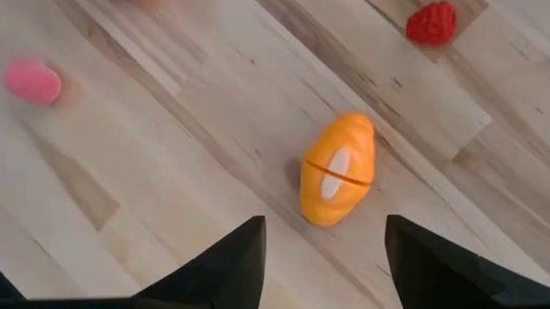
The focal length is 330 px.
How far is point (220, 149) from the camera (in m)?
0.236
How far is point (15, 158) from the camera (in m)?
0.272
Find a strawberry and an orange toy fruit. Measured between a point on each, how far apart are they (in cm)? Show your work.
Strawberry: at (431, 24), depth ≈ 18.4 cm
Orange toy fruit: at (338, 170), depth ≈ 18.8 cm
Gap across the image ≈ 9.6 cm
Depth gap = 18.8 - 18.4 = 0.4 cm
Total distance = √(gap across the image² + depth gap²) = √(9.6² + 0.4²) = 9.6 cm
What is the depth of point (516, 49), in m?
0.192
